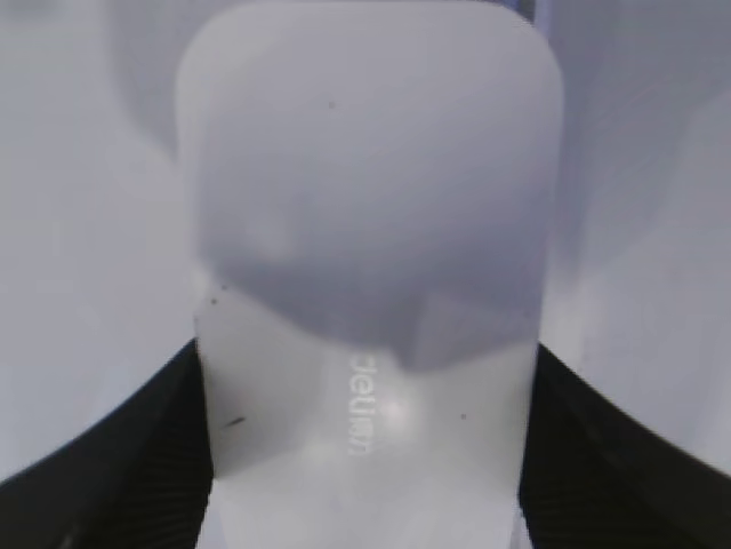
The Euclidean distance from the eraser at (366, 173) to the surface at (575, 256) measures 4.0 in.
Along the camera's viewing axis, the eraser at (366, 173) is 3.5 in out.
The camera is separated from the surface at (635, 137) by 6.2 in.
